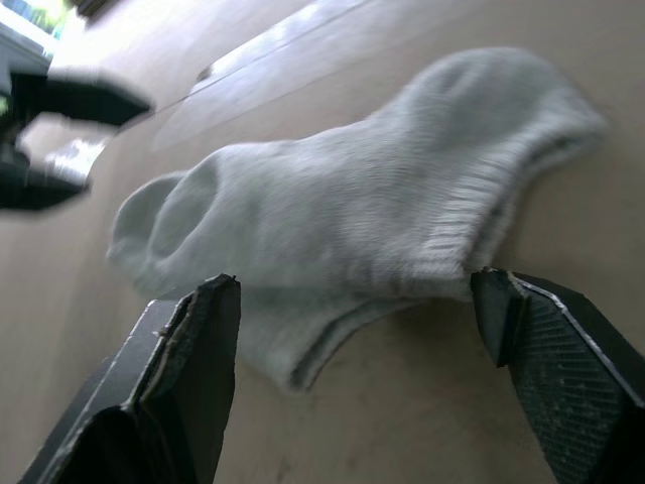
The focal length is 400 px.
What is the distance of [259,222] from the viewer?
146 millimetres

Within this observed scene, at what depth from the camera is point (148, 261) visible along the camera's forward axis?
19.8 cm

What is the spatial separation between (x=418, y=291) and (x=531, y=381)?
0.034 meters

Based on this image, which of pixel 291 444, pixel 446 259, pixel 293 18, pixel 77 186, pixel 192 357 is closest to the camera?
pixel 192 357

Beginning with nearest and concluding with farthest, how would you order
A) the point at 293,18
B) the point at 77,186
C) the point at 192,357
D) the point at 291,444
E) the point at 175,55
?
the point at 192,357
the point at 291,444
the point at 77,186
the point at 293,18
the point at 175,55

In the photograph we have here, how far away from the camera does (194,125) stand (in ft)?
0.927

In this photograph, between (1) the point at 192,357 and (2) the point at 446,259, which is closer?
(1) the point at 192,357

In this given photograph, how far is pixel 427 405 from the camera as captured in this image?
106mm

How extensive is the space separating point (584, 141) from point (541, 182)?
0.051 feet

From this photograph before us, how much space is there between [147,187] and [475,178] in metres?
0.180

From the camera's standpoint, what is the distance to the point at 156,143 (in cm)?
31.1

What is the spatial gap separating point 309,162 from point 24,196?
0.442 feet

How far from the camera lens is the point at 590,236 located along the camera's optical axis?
4.12 inches

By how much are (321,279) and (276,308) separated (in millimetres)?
25

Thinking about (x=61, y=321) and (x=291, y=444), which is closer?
(x=291, y=444)

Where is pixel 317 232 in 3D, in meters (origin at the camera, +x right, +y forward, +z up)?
(-0.002, 0.126, 0.003)

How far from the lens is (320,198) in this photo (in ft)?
0.411

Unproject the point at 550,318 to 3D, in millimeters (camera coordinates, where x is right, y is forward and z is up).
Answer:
(41, 71, -14)

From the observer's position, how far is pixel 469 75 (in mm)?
127

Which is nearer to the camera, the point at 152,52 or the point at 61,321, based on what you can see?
the point at 61,321

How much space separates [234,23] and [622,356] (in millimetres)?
327

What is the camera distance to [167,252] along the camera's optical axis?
0.631 ft

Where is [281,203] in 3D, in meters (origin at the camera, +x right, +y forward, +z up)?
(-0.015, 0.141, 0.014)
